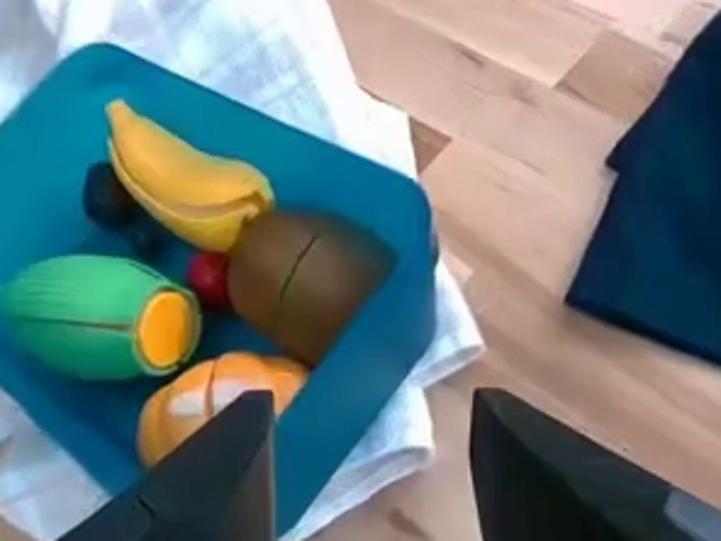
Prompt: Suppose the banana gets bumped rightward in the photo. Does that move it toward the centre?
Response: yes

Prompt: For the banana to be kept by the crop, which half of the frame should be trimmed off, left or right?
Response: right

